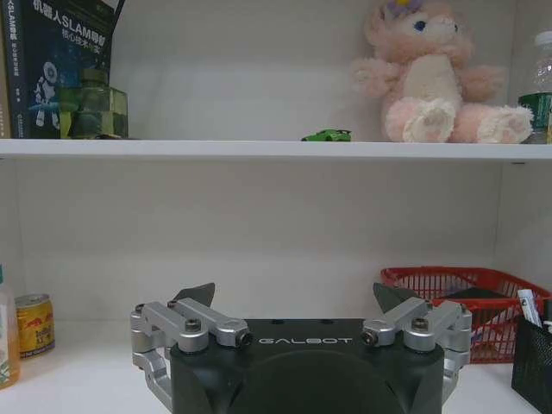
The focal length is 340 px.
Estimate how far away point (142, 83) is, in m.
0.65
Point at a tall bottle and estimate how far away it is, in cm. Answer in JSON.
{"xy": [537, 98], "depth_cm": 52.3}
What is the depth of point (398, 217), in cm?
68.7
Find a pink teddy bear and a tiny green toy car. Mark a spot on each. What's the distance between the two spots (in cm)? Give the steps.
Pink teddy bear: at (423, 77), depth ≈ 54.2 cm
Tiny green toy car: at (330, 134), depth ≈ 49.5 cm
Gap across the image ≈ 18.7 cm
Depth gap = 54.2 − 49.5 = 4.7 cm
Distance = √(gap across the image² + depth gap²) = √(18.7² + 4.7²) = 19.3 cm
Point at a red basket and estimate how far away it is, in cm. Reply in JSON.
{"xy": [495, 315], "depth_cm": 52.8}
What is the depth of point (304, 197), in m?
0.68
